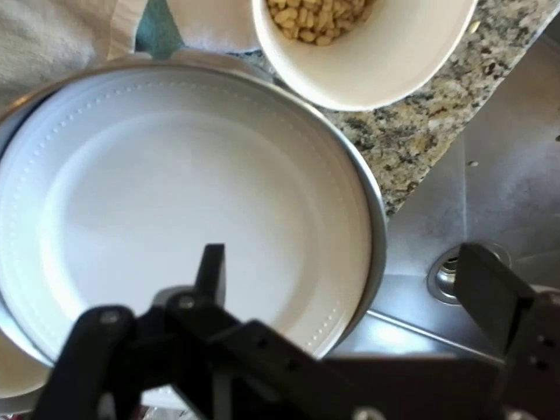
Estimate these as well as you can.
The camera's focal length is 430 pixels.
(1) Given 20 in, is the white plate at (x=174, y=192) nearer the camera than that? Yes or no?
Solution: yes
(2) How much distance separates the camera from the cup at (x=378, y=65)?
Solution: The depth is 20.7 cm.
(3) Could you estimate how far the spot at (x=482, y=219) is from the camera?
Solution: Roughly 56.3 cm.
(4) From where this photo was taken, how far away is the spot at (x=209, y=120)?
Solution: 18.4 cm or so.
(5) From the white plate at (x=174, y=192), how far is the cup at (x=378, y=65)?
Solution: That's roughly 11.4 cm.
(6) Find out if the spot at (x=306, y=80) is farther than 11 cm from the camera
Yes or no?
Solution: yes
